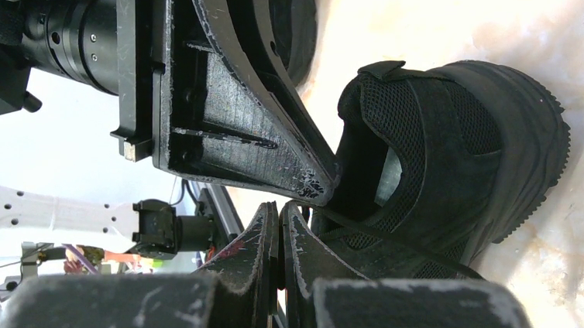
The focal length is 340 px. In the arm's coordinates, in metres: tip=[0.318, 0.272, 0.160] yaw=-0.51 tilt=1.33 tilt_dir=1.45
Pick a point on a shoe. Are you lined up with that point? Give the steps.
Shoe: at (452, 152)
Where the gripper would land, going straight down: (362, 215)
Gap right in the picture ≈ 0.046 m
Gap up in the picture ≈ 0.026 m
Picture right, in the arm's axes = (cos(yaw), sin(yaw)) = (cos(-0.51), sin(-0.51)) = (0.873, -0.488)
Picture up, in the arm's axes = (-sin(yaw), cos(yaw)) = (0.488, 0.873)
Move = gap right × picture right + gap up × picture up = 0.046 × (0.873, -0.488) + 0.026 × (0.488, 0.873) = (0.053, 0.000) m
Target = tip + move = (0.318, 0.272) + (0.053, 0.000) = (0.371, 0.272) m
Length of the move = √(0.053² + 0.000²) = 0.053 m
Lined up (within 0.02 m)? 0.053 ≥ 0.02, so no
